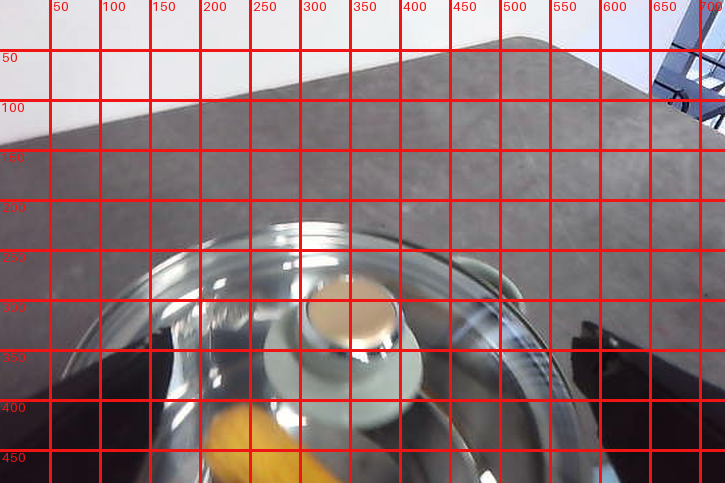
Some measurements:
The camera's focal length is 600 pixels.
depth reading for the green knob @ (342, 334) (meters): 0.251
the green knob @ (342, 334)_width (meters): 0.061
